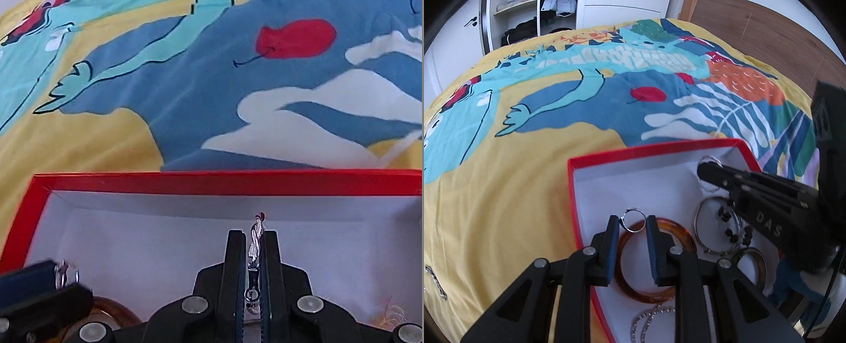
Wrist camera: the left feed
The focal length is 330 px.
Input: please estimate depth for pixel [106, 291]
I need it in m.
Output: 0.155 m
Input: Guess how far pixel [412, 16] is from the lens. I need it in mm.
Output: 190 mm
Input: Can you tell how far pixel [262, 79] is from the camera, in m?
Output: 0.204 m
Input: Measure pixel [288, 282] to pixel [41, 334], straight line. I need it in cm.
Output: 9.8 cm
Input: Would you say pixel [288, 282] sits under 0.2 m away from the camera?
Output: yep
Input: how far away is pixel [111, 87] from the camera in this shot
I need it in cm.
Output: 26.1 cm
